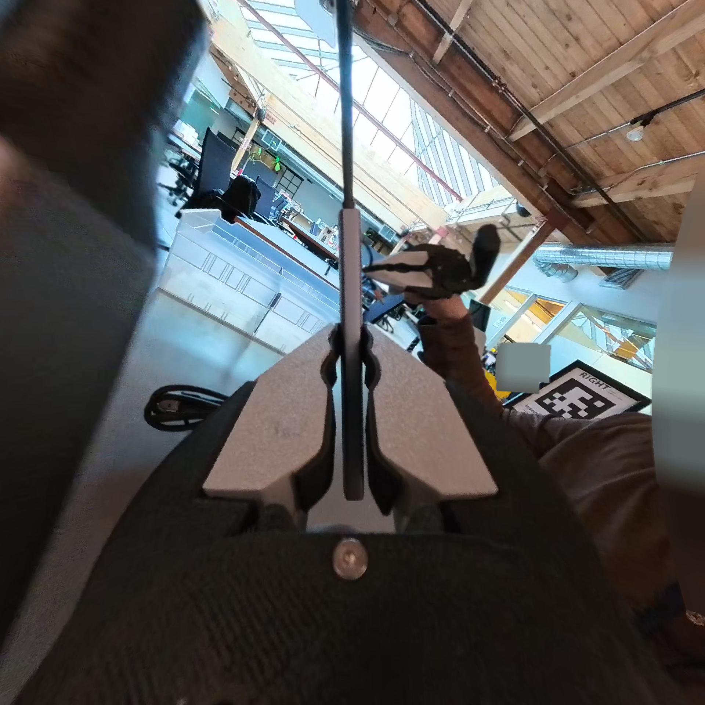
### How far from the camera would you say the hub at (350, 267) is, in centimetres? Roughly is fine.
11 centimetres.

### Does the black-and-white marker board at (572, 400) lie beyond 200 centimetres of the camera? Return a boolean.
False

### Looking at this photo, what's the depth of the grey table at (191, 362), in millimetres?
297 millimetres.

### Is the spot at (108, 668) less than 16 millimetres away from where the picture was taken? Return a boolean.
False

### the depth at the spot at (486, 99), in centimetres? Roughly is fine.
346 centimetres.

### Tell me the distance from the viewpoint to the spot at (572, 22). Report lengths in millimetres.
2430 millimetres.

